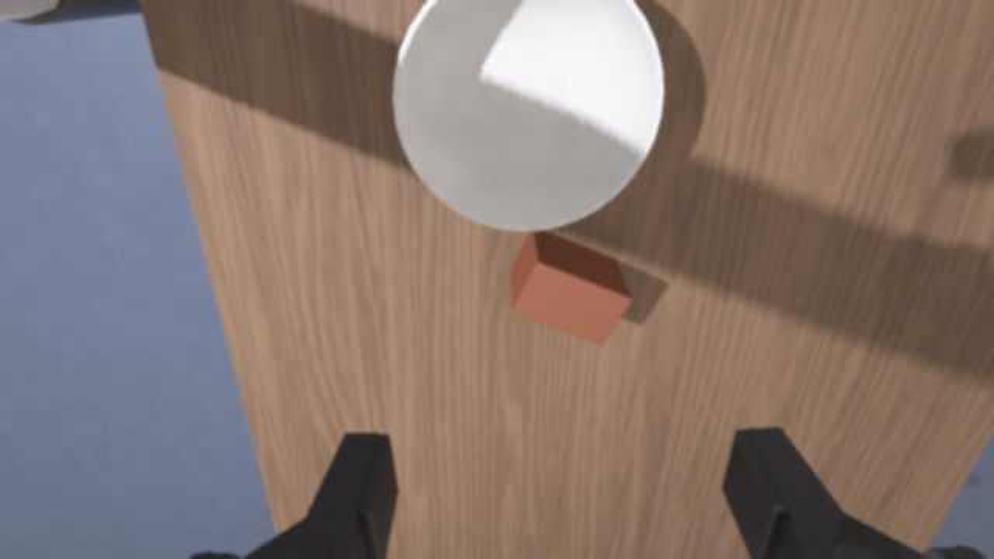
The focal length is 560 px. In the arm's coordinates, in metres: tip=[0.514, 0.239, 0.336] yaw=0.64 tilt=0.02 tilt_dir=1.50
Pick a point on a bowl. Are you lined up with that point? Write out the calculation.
Bowl: at (527, 106)
Going straight down, the gripper lands at: (511, 101)
Gap right in the picture ≈ 0.013 m
Gap up in the picture ≈ -0.003 m
Picture right, in the arm's axes = (cos(yaw), sin(yaw)) = (cos(0.64), sin(0.64)) = (0.802, 0.597)
Picture up, in the arm's axes = (-sin(yaw), cos(yaw)) = (-0.597, 0.802)
Move = gap right × picture right + gap up × picture up = 0.013 × (0.802, 0.597) + (-0.003) × (-0.597, 0.802) = (0.012, 0.005) m
Goal = tip + move = (0.514, 0.239) + (0.012, 0.005) = (0.526, 0.244) m
Length of the move = √(0.012² + 0.005²) = 0.013 m
Lined up (within 0.02 m)? 0.013 < 0.02, so yes
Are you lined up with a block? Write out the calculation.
Block: at (567, 288)
Going straight down, the gripper lands at: (511, 101)
Gap right in the picture ≈ 0.040 m
Gap up in the picture ≈ -0.127 m
Picture right, in the arm's axes = (cos(yaw), sin(yaw)) = (cos(0.64), sin(0.64)) = (0.802, 0.597)
Picture up, in the arm's axes = (-sin(yaw), cos(yaw)) = (-0.597, 0.802)
Move = gap right × picture right + gap up × picture up = 0.040 × (0.802, 0.597) + (-0.127) × (-0.597, 0.802) = (0.108, -0.078) m
Goal = tip + move = (0.514, 0.239) + (0.108, -0.078) = (0.622, 0.161) m
Length of the move = √(0.108² + (-0.078)²) = 0.133 m
Lined up (within 0.02 m)? 0.133 ≥ 0.02, so no
